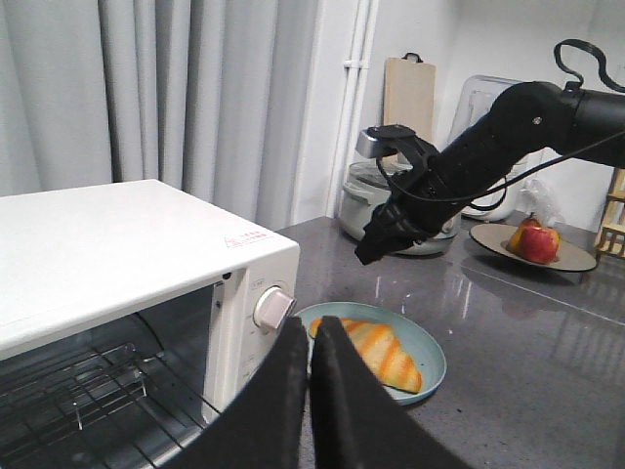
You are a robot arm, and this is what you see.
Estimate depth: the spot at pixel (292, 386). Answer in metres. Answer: 0.081
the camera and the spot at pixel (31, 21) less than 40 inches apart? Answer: Yes.
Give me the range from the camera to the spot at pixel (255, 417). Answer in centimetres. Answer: 7.2
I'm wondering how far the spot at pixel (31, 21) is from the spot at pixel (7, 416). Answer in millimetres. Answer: 424
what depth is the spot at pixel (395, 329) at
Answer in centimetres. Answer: 64.7
